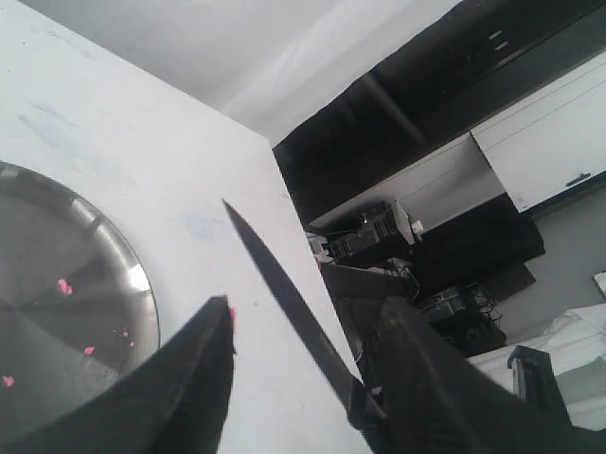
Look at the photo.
Estimate the camera's range to the surface at [444, 133]. (in cm) Answer in a sentence.
Answer: The surface at [444, 133] has a depth from the camera of 234.4 cm.
Could you estimate how far the surface at [407, 257] is from the camera? (in cm) Answer in a sentence.
Answer: Looking through the camera, the surface at [407, 257] is about 362.7 cm away.
Is the surface at [488, 287] nearer to the camera than the surface at [174, 100], or the other way round? Answer in a sentence.
Answer: Out of the surface at [174, 100] and the surface at [488, 287], closest to the camera is the surface at [174, 100].
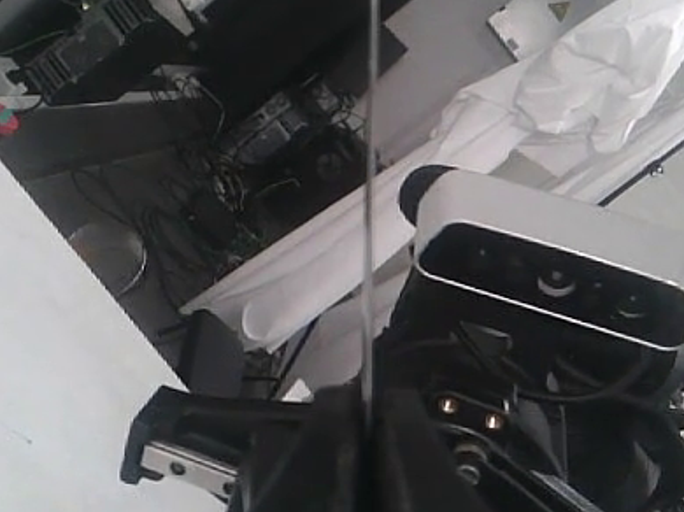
Estimate the camera's range to the surface at [283, 100]. (in cm) Answer in a sentence.
Answer: The surface at [283, 100] has a depth from the camera of 354.6 cm.
Could you estimate how far the surface at [570, 153] is from the camera? (in cm) Answer in a sentence.
Answer: Looking through the camera, the surface at [570, 153] is about 231.2 cm away.
Is the surface at [302, 64] nearer to the camera than the surface at [439, 451], or the other way round? Answer in a sentence.
Answer: Out of the surface at [439, 451] and the surface at [302, 64], closest to the camera is the surface at [439, 451].
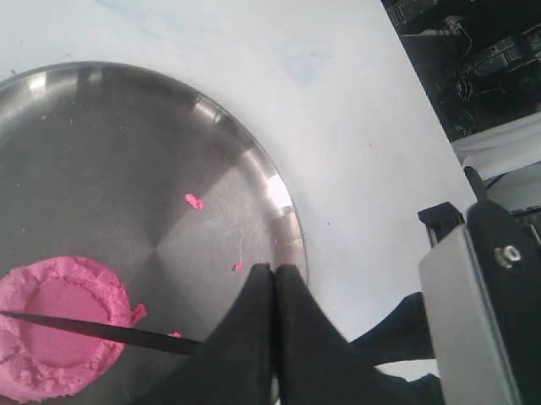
Estimate the camera's range to the knife blade at [102, 332]. (in cm) Answer in a sentence.
Answer: The knife blade at [102, 332] has a depth from the camera of 20.2 cm.
Could you estimate how far the plate at [128, 169] is from the camera? (in cm) Answer in a sentence.
Answer: Looking through the camera, the plate at [128, 169] is about 27.7 cm away.
Is the pink dough at [51, 330] nearer to the camera than the surface at [416, 153], or the other way round? Answer in a sentence.
Answer: Out of the surface at [416, 153] and the pink dough at [51, 330], closest to the camera is the pink dough at [51, 330].
